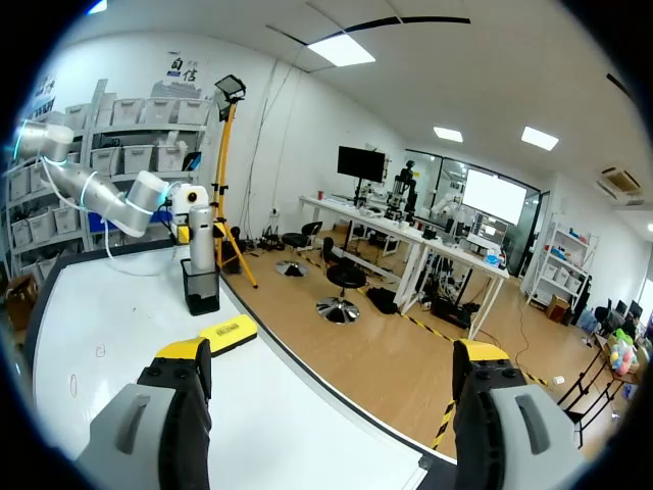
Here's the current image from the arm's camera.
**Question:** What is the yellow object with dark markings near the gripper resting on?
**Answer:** The yellow object is resting on the white tabletop.

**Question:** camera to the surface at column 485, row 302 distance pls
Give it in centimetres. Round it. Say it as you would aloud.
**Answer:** one hundred sixty-seven centimetres

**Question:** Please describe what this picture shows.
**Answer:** The picture shows a wide-angle view of a bright robotics workspace with a white-topped table, a robotic arm, shelves of storage bins, long white desks and a wooden-coloured floor.

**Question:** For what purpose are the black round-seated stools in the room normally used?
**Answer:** Sitting on.

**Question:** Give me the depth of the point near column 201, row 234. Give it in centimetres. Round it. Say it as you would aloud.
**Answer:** thirty-five centimetres

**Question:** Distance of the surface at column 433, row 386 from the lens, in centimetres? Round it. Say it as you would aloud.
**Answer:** one hundred eleven centimetres

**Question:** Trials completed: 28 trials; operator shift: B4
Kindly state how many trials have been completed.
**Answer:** A total of 28 trials have been completed.

